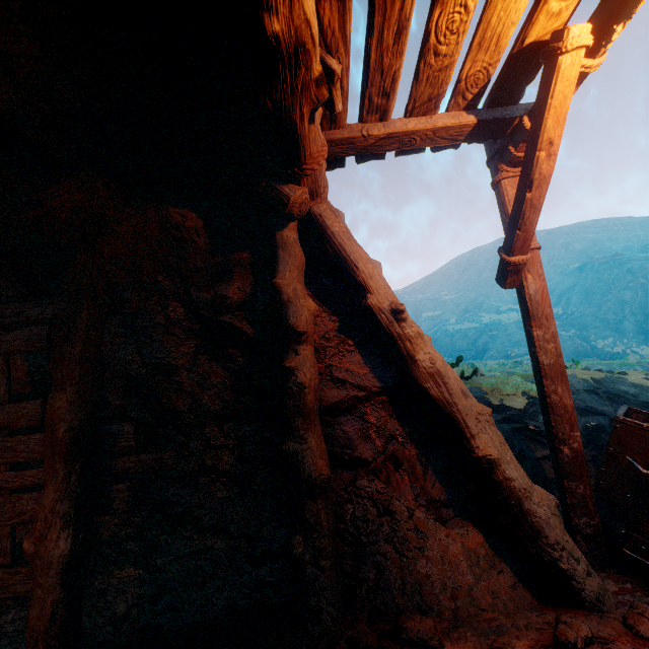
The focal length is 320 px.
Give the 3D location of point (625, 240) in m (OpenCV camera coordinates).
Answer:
(60.86, -16.94, 65.69)

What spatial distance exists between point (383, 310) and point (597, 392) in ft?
16.4

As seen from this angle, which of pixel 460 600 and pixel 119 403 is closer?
pixel 460 600

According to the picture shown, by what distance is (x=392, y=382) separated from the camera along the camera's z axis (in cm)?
331

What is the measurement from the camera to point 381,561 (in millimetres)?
2812

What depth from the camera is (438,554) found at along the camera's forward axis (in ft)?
9.00

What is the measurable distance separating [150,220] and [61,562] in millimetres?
2920

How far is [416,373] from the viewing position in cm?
304

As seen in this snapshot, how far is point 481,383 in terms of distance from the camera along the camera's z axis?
20.4ft

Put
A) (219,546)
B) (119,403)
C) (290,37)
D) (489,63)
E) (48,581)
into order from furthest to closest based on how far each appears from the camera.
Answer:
(119,403), (219,546), (489,63), (48,581), (290,37)

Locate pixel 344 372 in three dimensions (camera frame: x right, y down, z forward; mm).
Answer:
(201, 489, 3297)

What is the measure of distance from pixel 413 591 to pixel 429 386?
166cm

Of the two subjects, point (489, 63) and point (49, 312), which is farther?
point (49, 312)

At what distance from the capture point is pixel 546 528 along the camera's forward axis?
2658mm

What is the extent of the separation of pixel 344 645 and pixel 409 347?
229 centimetres

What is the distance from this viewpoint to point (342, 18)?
2.33 metres

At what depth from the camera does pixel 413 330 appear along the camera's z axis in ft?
10.1

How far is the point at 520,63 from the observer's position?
2.84 meters

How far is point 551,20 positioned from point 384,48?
130cm

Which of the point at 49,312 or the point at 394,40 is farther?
the point at 49,312

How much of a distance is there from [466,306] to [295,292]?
7210 cm

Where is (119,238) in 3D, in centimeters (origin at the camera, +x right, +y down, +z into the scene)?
(-190, -79, 300)

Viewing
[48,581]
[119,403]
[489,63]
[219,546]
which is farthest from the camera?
[119,403]
